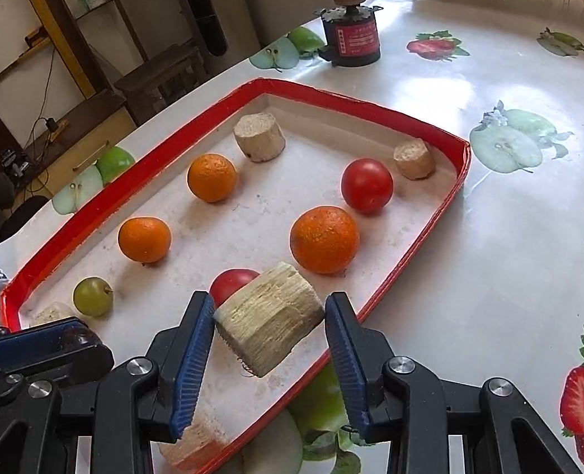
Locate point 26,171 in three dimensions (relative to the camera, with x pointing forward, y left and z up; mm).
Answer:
(1337, 1336, 310)

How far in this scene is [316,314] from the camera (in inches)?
4.65

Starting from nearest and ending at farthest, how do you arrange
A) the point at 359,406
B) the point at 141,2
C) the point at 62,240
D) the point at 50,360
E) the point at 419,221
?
the point at 359,406
the point at 50,360
the point at 419,221
the point at 62,240
the point at 141,2

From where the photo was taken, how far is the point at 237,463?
0.455 ft

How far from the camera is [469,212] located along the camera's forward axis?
0.194 meters

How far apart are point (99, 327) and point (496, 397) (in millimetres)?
221

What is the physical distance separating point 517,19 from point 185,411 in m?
0.570

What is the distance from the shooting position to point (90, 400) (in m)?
0.068

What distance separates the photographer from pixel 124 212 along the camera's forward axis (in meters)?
0.256

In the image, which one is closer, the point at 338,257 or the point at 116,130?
the point at 338,257

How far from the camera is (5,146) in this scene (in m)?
1.388

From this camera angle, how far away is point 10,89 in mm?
1289

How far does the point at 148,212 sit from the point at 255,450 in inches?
7.60

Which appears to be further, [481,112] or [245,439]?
[481,112]

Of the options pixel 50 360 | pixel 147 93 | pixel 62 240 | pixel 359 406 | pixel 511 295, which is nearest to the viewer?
pixel 359 406

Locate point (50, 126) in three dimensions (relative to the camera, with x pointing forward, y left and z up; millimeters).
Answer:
(1429, 1277, 573)

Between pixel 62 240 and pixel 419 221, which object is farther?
pixel 62 240

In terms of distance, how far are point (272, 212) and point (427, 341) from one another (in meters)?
0.126

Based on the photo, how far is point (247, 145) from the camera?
0.242 metres

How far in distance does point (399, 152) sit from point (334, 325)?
143 mm

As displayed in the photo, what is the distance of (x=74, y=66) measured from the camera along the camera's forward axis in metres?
1.458

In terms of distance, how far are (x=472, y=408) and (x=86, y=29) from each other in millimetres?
2096

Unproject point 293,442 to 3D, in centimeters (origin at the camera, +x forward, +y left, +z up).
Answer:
(14.1, -0.2, -9.7)
